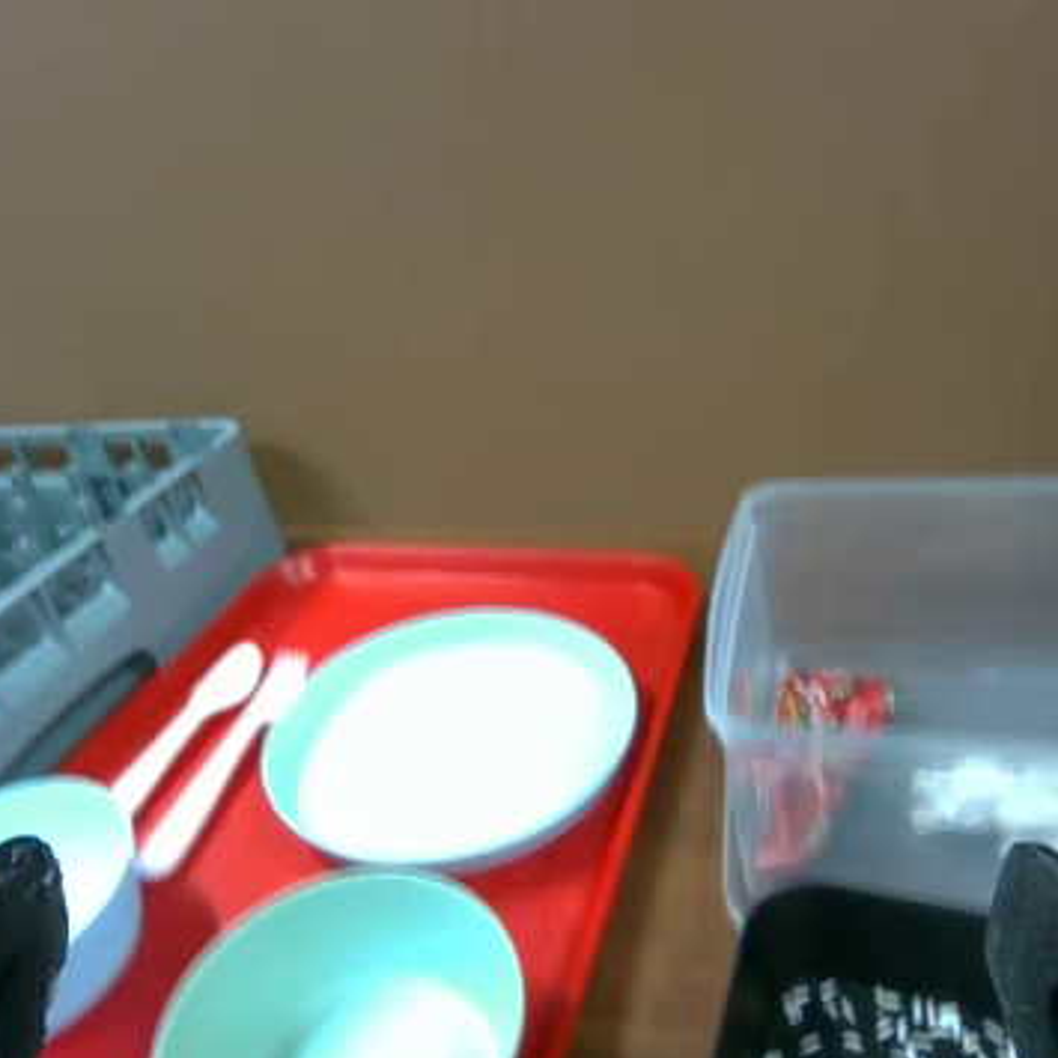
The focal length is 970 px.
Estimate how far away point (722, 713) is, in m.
0.331
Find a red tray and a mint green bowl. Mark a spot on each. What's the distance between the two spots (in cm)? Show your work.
Red tray: at (341, 591), depth ≈ 63.9 cm
Mint green bowl: at (362, 982), depth ≈ 36.4 cm
Difference in the image plane ≈ 14.5 cm
Depth difference = 63.9 − 36.4 = 27.5 cm
Distance = √(difference in the image plane² + depth difference²) = √(14.5² + 27.5²) = 31.1 cm
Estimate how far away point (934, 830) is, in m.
0.322
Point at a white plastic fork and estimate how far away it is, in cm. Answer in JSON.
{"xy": [162, 853], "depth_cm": 44.3}
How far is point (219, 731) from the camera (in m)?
0.519
